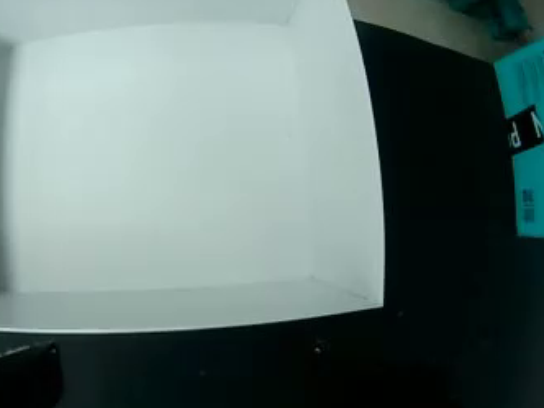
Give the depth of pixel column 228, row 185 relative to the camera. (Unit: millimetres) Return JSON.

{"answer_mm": 346}

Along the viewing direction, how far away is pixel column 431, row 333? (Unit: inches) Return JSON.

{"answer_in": 16.1}

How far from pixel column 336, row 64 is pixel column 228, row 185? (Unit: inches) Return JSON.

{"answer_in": 6.3}

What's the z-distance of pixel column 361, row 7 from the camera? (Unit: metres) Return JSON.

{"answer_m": 1.336}

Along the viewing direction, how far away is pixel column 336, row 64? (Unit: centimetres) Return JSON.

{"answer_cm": 27.3}

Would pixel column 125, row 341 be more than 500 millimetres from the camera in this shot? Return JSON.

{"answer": false}

